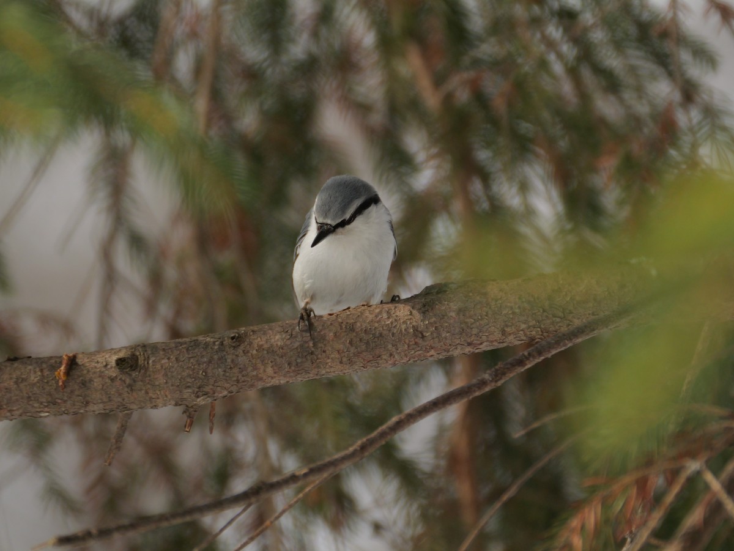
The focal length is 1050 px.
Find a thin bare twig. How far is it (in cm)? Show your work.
Location: (117, 437)
Opposite edges: (107, 466), (127, 411)
Apparent size = √((127 − 107)² + (466 − 411)²) = 59 px
True size ≈ 2.9 cm
Depth = focal length × true size / apparent size = 1050 × 2.9 / 59 = 51.6 cm
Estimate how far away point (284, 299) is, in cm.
77.8
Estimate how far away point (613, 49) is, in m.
0.688
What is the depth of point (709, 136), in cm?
57.6
